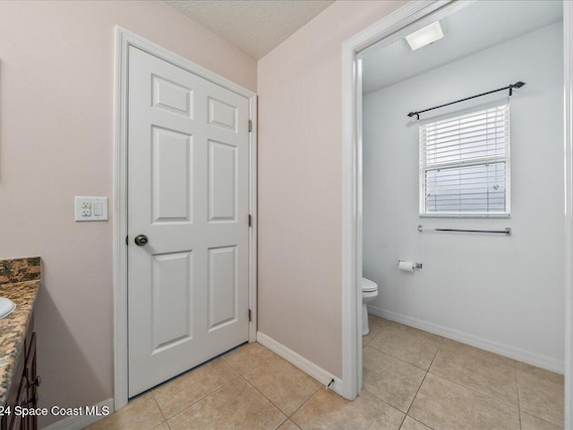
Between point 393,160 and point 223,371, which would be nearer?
point 223,371

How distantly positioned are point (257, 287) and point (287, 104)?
1455 millimetres

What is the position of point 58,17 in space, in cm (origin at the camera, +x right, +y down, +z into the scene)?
(-108, -94, 120)

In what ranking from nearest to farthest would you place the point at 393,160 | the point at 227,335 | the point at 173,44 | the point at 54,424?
the point at 54,424
the point at 173,44
the point at 227,335
the point at 393,160

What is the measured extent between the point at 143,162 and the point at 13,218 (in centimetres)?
58

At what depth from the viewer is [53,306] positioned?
1188 millimetres

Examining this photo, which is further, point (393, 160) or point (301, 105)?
point (393, 160)

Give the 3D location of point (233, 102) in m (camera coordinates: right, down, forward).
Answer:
(-0.40, -0.85, 1.86)

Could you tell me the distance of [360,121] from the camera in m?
1.42

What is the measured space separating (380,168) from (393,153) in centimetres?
19

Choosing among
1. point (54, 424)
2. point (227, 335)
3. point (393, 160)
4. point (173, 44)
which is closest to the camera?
point (54, 424)

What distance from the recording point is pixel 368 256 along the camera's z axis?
2592mm

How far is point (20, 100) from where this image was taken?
1.12 meters

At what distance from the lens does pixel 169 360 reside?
1556 millimetres

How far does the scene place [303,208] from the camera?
1665 mm

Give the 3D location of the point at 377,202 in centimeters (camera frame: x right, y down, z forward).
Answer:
(97, -13, 253)

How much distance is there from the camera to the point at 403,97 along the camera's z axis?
232cm

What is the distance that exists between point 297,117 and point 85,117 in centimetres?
119

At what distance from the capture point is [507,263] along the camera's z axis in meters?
1.77

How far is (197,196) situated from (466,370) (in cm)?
218

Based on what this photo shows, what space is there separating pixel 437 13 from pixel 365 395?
2058mm

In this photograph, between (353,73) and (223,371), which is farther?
(223,371)

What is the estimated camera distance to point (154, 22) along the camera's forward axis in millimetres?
1493
